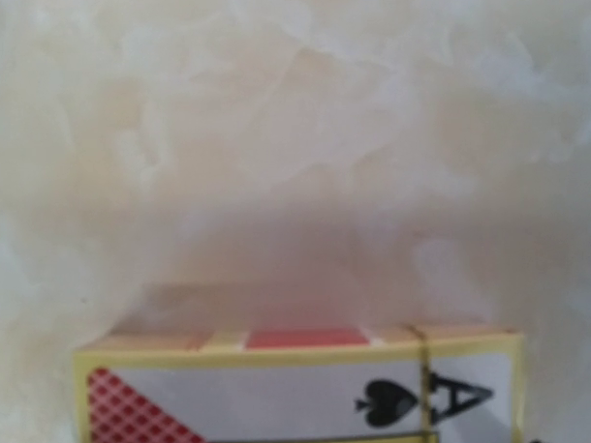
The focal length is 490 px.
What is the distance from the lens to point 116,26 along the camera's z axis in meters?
0.12

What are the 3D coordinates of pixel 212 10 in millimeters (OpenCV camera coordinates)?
(-21, -53, 118)

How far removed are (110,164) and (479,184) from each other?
0.09 m

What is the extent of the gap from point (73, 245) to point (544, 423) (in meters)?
0.12

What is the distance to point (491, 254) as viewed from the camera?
0.371 ft

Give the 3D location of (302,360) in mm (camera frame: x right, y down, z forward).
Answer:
(1, 25, 89)

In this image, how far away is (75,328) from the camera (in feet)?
0.36

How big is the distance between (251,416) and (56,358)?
0.177 feet

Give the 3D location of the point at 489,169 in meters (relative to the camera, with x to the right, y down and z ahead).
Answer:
(0.047, -0.013, 0.115)

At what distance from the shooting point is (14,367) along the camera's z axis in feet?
0.36

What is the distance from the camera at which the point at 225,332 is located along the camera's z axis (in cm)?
11.1

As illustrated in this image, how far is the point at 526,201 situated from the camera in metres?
0.11

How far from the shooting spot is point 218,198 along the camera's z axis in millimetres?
113

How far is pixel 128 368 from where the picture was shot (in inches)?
3.47

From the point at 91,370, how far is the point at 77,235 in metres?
0.04

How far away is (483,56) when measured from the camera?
11.8 centimetres

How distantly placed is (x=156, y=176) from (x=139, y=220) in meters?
0.01
